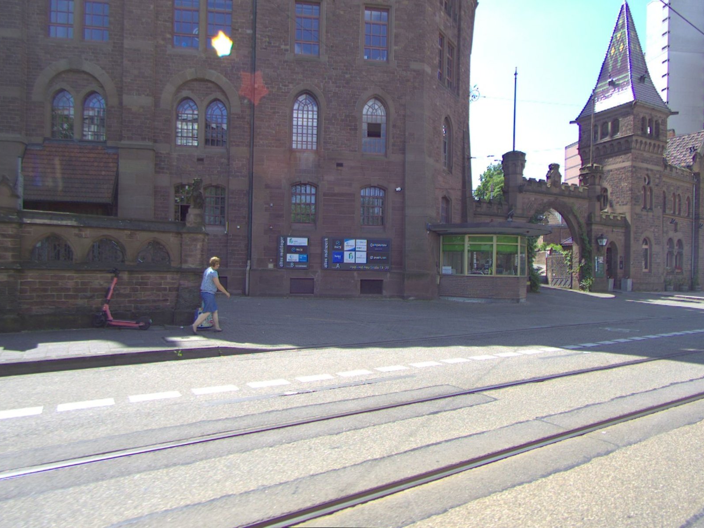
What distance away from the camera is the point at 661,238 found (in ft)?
107

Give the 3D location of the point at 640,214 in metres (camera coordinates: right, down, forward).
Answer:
(19.09, -3.12, 29.90)

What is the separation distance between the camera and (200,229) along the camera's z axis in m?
9.76

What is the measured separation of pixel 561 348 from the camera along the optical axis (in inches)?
342

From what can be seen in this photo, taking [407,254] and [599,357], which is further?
[407,254]

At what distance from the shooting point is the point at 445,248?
20.1 m

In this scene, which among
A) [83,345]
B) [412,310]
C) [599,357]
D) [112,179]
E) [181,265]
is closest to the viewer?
[83,345]

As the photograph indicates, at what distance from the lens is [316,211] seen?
18.4m

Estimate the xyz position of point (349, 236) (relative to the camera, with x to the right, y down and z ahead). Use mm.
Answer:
(-152, -1108, 18560)

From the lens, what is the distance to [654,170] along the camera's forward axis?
3079 centimetres

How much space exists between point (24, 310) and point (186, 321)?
3.07m

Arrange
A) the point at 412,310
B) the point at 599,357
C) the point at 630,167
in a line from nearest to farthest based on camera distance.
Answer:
the point at 599,357
the point at 412,310
the point at 630,167

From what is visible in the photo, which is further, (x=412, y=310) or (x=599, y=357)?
(x=412, y=310)

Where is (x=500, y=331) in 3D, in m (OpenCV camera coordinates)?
(3.64, 1.60, 10.86)

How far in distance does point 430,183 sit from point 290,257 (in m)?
6.97

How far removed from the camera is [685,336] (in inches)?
416

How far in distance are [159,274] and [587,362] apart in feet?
28.1

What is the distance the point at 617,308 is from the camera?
17.5 metres

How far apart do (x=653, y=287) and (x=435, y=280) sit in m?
17.3

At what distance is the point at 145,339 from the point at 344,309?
23.3ft

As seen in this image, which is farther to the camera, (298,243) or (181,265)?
(298,243)

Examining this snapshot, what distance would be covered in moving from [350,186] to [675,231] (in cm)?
2797

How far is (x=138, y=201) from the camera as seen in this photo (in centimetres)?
1708
